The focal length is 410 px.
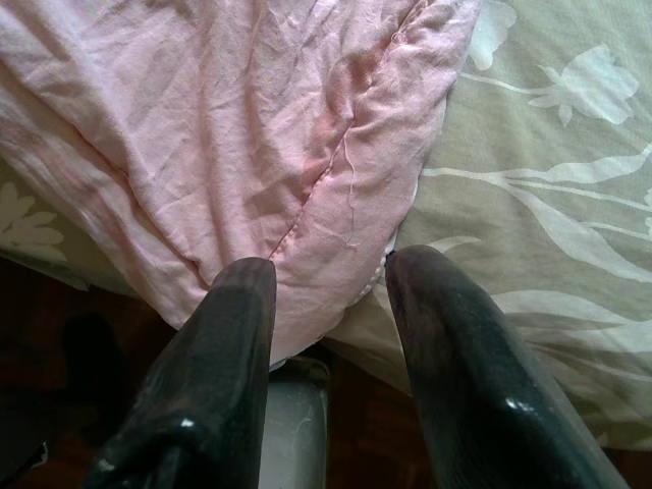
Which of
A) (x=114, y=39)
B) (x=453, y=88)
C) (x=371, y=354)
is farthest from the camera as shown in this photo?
(x=371, y=354)

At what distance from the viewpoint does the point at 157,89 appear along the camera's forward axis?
0.188m

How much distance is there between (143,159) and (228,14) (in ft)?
0.257

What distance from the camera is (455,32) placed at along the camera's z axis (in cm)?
18.8

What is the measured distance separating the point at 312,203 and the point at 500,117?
114 mm

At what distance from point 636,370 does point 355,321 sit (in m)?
0.156

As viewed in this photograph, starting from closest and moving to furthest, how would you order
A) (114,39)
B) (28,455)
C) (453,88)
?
1. (114,39)
2. (453,88)
3. (28,455)

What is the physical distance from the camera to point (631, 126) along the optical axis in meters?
0.216

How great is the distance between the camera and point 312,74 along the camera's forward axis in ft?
0.629

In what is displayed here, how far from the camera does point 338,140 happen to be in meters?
0.193

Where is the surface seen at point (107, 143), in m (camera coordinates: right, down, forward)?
(-0.097, -0.044, 0.181)

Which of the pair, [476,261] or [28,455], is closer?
[476,261]

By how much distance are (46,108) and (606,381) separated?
315 millimetres

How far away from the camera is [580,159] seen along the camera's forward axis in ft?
0.708

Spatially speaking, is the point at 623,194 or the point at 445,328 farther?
the point at 623,194

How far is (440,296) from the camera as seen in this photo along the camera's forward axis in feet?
0.242

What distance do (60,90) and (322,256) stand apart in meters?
0.134

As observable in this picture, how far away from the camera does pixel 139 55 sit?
18.4cm

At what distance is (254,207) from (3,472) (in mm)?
400

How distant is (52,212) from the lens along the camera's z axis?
224mm

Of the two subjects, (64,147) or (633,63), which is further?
(633,63)

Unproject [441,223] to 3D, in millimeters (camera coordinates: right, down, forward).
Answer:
(63, -9, 215)

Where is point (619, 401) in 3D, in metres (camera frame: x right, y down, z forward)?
(0.169, 0.092, 0.229)
